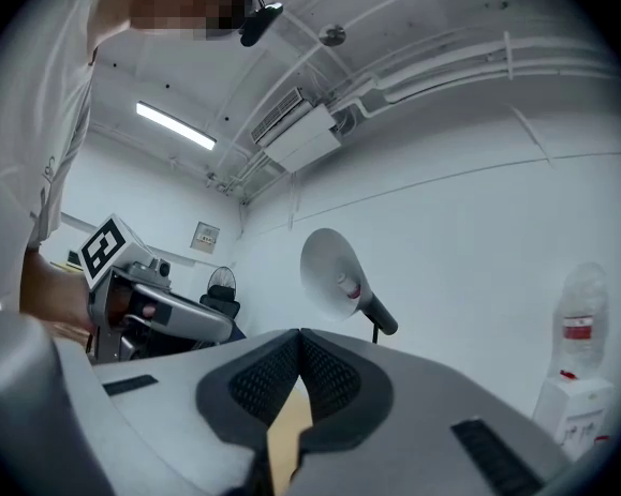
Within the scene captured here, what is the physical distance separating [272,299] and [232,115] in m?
2.462

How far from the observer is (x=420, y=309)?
33.87 inches

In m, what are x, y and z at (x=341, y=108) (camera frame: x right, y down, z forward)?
(0.304, -1.311, 1.244)

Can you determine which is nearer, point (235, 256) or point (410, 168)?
point (410, 168)

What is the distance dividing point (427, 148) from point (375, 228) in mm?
885

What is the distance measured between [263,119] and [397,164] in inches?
59.90

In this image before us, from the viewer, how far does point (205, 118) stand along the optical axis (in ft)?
5.319

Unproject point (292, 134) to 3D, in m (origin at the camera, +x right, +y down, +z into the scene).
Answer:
(-0.192, -1.271, 1.589)

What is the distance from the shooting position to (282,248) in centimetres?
207.5

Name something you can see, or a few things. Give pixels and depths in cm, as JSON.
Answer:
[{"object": "lamp", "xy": [328, 272], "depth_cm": 30.8}]

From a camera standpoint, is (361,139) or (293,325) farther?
(361,139)

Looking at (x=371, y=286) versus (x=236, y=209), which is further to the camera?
(x=236, y=209)

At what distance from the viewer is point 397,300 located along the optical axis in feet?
3.216

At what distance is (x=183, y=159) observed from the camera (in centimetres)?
221.2

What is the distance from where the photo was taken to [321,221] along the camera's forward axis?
174.5 centimetres

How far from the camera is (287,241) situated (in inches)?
80.24

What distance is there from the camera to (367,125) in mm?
1716

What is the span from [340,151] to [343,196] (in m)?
0.795
